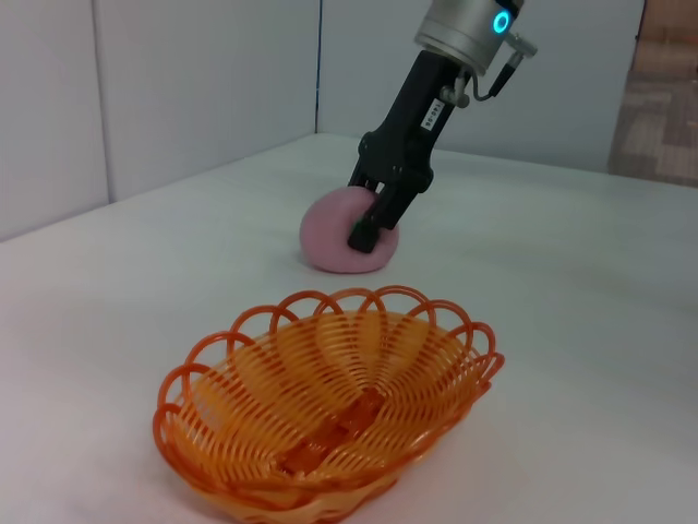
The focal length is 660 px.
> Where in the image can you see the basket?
column 328, row 409
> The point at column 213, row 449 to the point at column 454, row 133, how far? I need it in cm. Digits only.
63.9
